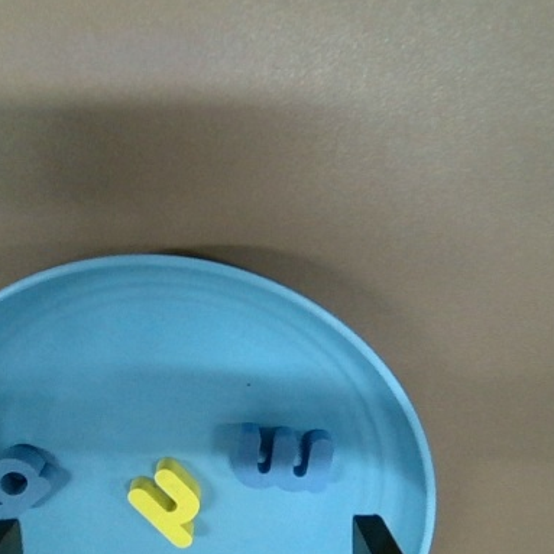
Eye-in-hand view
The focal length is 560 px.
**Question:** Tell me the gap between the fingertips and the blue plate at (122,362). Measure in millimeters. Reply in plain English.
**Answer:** Looks like 67mm.

